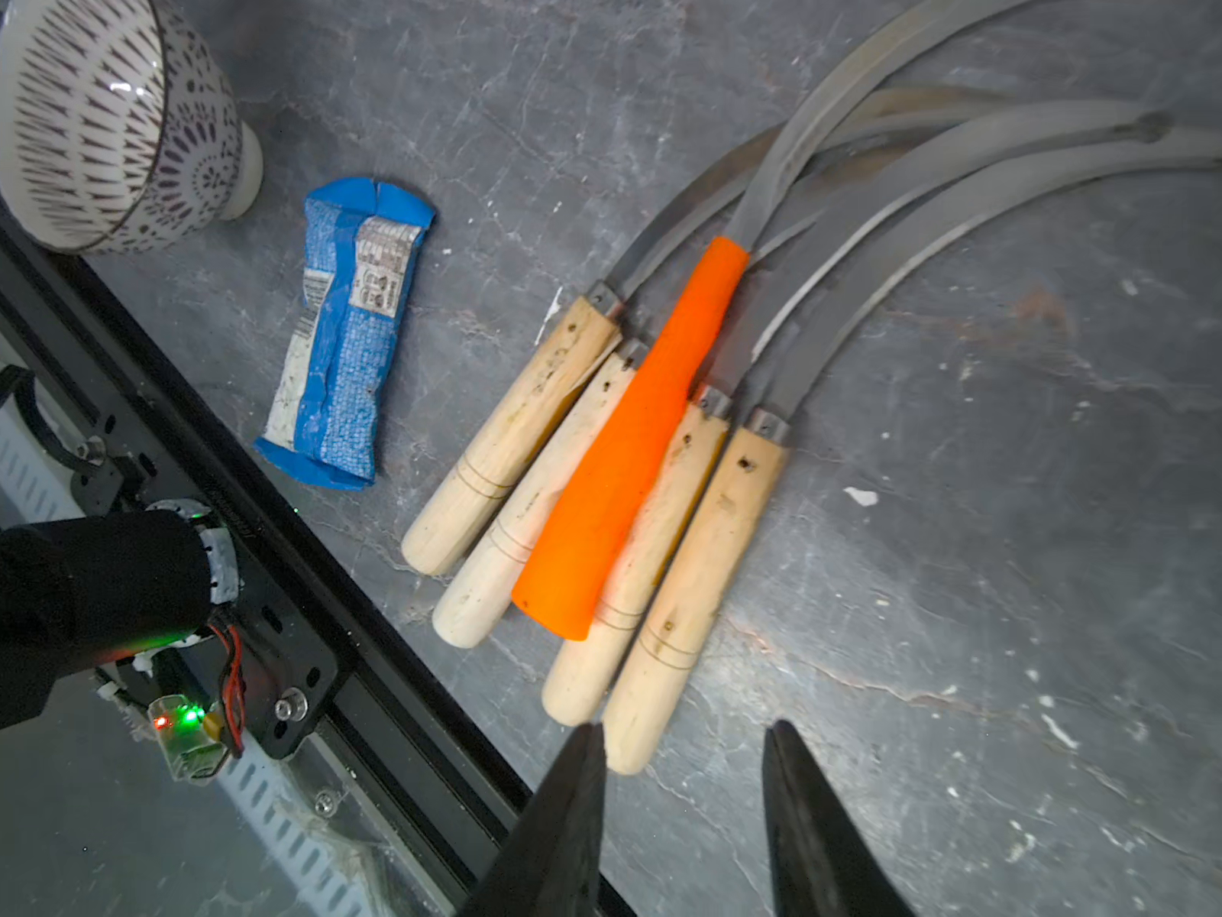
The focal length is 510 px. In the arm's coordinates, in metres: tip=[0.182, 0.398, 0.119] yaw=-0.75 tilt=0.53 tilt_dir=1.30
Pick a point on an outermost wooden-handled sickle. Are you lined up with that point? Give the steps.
Outermost wooden-handled sickle: pixel (726, 517)
Where the gripper would land: (762, 599)
Gap right in the picture ≈ -0.010 m
Gap up in the picture ≈ 0.031 m
Picture right, in the arm's axes = (cos(yaw), sin(yaw)) = (cos(-0.75), sin(-0.75)) = (0.732, -0.682)
Picture up, in the arm's axes = (-sin(yaw), cos(yaw)) = (0.682, 0.732)
Move = gap right × picture right + gap up × picture up = -0.010 × (0.732, -0.682) + 0.031 × (0.682, 0.732) = (0.014, 0.030) m
Goal = tip + move = (0.182, 0.398) + (0.014, 0.030) = (0.196, 0.428) m
Length of the move = √(0.014² + 0.030²) = 0.033 m
Lined up (within 0.02 m)? 0.033 ≥ 0.02, so no
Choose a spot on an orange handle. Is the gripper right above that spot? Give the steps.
Orange handle: pixel (558, 587)
Where the gripper would land: (762, 599)
Gap right in the picture ≈ -0.065 m
Gap up in the picture ≈ 0.009 m
Picture right, in the arm's axes = (cos(yaw), sin(yaw)) = (cos(-0.75), sin(-0.75)) = (0.732, -0.682)
Picture up, in the arm's axes = (-sin(yaw), cos(yaw)) = (0.682, 0.732)
Move = gap right × picture right + gap up × picture up = -0.065 × (0.732, -0.682) + 0.009 × (0.682, 0.732) = (-0.041, 0.051) m
Goal = tip + move = (0.182, 0.398) + (-0.041, 0.051) = (0.141, 0.449) m
Length of the move = √((-0.041)² + 0.051²) = 0.065 m
Lined up (within 0.02 m)? 0.065 ≥ 0.02, so no
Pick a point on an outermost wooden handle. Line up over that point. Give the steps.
Outermost wooden handle: pixel (533, 406)
Where the gripper would land: (762, 599)
Gap right in the picture ≈ -0.086 m
Gap up in the picture ≈ 0.069 m
Picture right, in the arm's axes = (cos(yaw), sin(yaw)) = (cos(-0.75), sin(-0.75)) = (0.732, -0.682)
Picture up, in the arm's axes = (-sin(yaw), cos(yaw)) = (0.682, 0.732)
Move = gap right × picture right + gap up × picture up = -0.086 × (0.732, -0.682) + 0.069 × (0.682, 0.732) = (-0.016, 0.109) m
Goal = tip + move = (0.182, 0.398) + (-0.016, 0.109) = (0.166, 0.507) m
Length of the move = √((-0.016)² + 0.109²) = 0.110 m
Lined up to begin with (within 0.02 m)? 0.110 ≥ 0.02, so no
